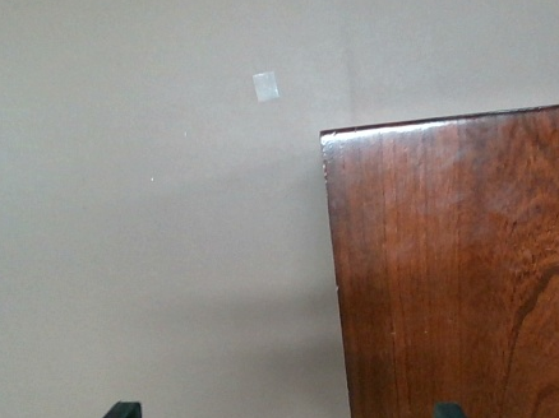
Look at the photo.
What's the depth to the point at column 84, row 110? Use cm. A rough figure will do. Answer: About 58 centimetres from the camera.
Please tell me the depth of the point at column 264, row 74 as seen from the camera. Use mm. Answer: Roughly 559 millimetres.
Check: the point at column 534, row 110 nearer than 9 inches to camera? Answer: No
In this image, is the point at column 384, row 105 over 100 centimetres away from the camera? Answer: No
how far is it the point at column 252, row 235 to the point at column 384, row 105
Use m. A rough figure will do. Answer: It's about 0.21 metres.
